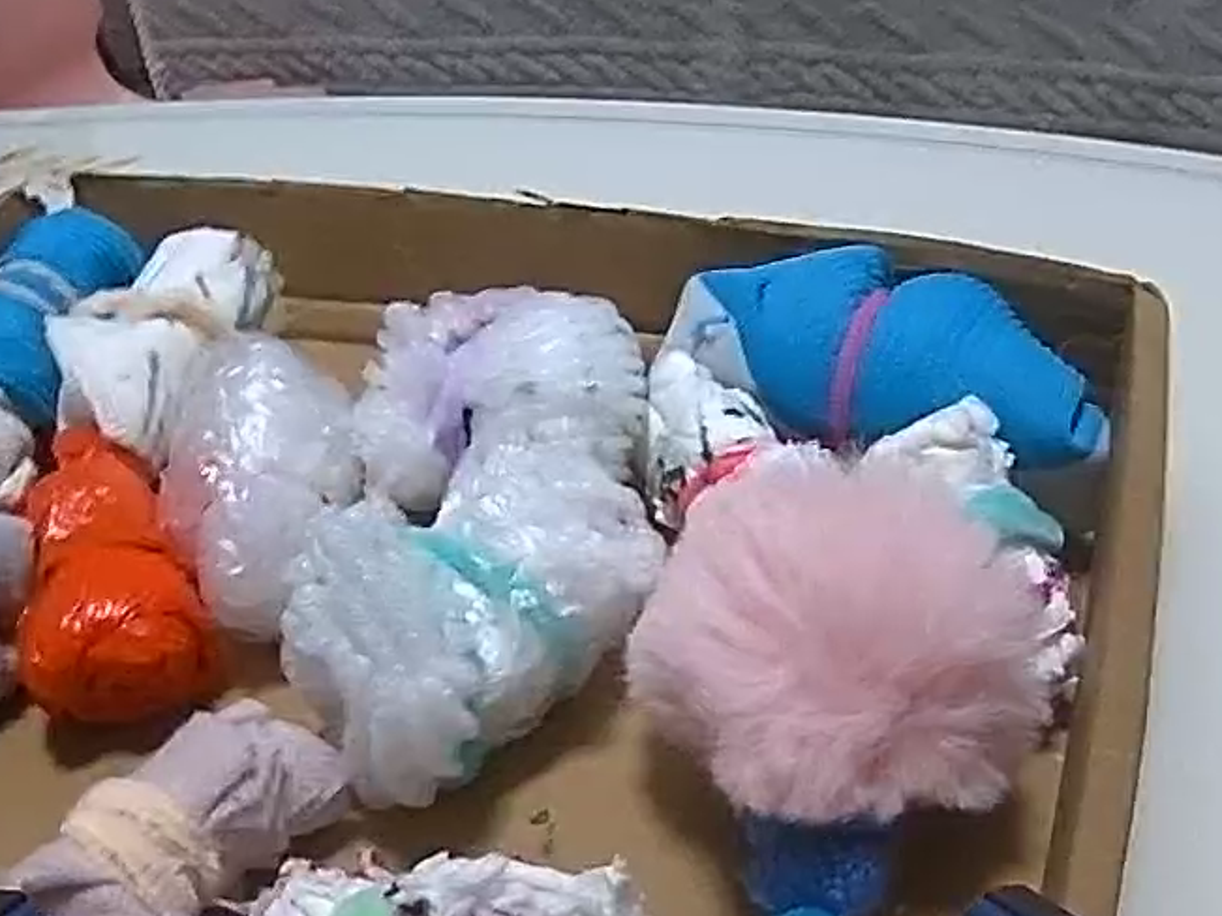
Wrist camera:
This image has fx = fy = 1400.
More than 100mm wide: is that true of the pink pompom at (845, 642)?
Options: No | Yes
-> No
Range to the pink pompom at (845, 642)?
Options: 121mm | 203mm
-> 203mm
